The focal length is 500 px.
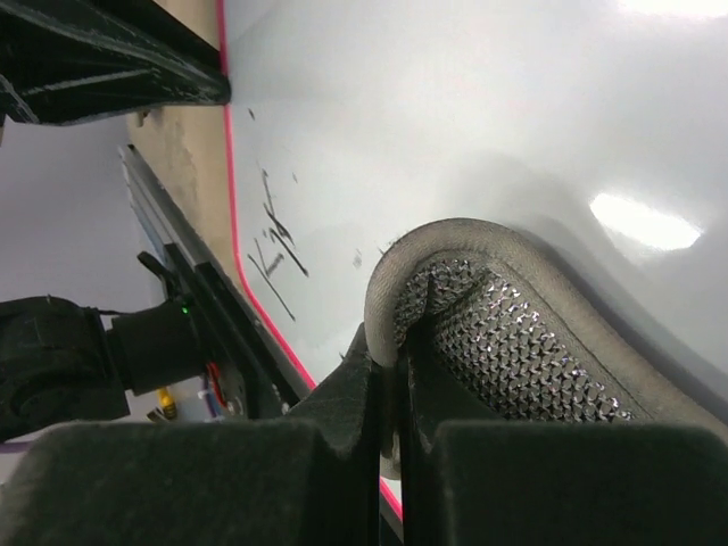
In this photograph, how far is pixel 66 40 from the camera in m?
0.195

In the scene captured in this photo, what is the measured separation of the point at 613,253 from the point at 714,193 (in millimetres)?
20

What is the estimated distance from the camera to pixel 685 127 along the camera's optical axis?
73 mm

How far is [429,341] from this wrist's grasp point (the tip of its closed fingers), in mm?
33

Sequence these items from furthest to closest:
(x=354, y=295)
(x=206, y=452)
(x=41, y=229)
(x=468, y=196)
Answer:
(x=41, y=229), (x=354, y=295), (x=468, y=196), (x=206, y=452)

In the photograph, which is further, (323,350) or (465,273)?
(323,350)

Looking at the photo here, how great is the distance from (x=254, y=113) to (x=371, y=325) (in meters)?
0.144

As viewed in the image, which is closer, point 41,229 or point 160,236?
point 160,236

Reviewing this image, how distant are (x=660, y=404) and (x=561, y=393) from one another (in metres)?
0.020

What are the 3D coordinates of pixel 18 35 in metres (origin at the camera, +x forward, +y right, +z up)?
(0.191, -0.127, 0.087)

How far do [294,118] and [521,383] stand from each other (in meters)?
0.130

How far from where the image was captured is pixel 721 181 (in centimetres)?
7.0

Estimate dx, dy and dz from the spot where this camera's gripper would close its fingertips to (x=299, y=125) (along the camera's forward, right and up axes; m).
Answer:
(0.035, -0.032, 0.082)

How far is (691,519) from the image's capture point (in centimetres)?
2.8

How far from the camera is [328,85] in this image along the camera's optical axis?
0.159 metres

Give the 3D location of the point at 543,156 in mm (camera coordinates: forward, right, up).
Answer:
(97, 36, 23)

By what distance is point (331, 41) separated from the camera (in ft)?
0.492

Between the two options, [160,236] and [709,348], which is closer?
[709,348]

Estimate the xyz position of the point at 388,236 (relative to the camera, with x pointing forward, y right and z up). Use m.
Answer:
(0.152, 0.008, 0.011)

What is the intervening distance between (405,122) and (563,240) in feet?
0.183

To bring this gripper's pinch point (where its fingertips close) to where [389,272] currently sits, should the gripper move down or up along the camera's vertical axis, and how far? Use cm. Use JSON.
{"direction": "up", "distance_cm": 2.8}

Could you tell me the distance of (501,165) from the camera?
107mm

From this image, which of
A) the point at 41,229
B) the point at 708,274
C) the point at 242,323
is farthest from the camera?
the point at 41,229

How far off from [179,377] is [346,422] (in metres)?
0.342

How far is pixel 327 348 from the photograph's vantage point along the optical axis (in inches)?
8.61

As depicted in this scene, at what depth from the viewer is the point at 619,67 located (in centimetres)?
7.9

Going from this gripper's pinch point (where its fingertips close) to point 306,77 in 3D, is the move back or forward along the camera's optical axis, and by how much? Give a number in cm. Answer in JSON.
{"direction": "forward", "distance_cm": 2.2}
